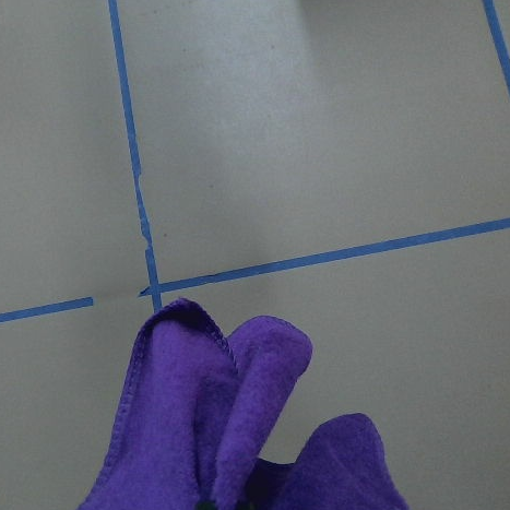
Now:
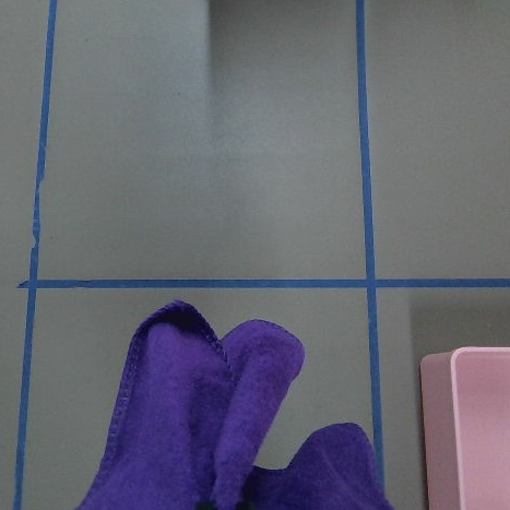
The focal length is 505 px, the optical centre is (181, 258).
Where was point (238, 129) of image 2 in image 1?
[350, 72]
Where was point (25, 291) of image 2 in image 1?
[149, 298]
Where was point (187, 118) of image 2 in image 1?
[288, 72]
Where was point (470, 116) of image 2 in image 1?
out of view
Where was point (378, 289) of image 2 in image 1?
out of view
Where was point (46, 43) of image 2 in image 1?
[111, 25]
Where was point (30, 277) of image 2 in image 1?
[150, 283]
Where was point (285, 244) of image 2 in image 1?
[434, 189]
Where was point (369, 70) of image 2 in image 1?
out of view
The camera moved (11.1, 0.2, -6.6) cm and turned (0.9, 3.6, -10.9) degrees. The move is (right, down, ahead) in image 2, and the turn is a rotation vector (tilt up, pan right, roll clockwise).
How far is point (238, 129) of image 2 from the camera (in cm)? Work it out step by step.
In image 1: (350, 72)
Lens distortion: small
With the camera's turn undone = (350, 72) rotated by (-0.9, -3.6, 10.9) degrees = (345, 116)
Disparity in x = 345 - 238 = 107 px
Pixels from centre = 345 - 181 = 164 px
Depth = (focal length * move right - pixels from centre * move ahead) / disparity = (505 * 11.1 - 164 * (-6.6)) / 107 = (5605.5 - (-1082.4)) / 107 = 6687.9 / 107 = 62.5 cm
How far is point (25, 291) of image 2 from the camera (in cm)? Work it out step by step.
In image 1: (149, 298)
Lens distortion: small
With the camera's turn undone = (149, 298) rotated by (-0.9, -3.6, 10.9) degrees = (109, 296)
Disparity in x = 109 - 25 = 84 px
Pixels from centre = 109 - 181 = -72 px
Depth = (focal length * move right - pixels from centre * move ahead) / disparity = (505 * 11.1 - (-72) * (-6.6)) / 84 = (5605.5 - 475.2) / 84 = 5130.3 / 84 = 61.1 cm
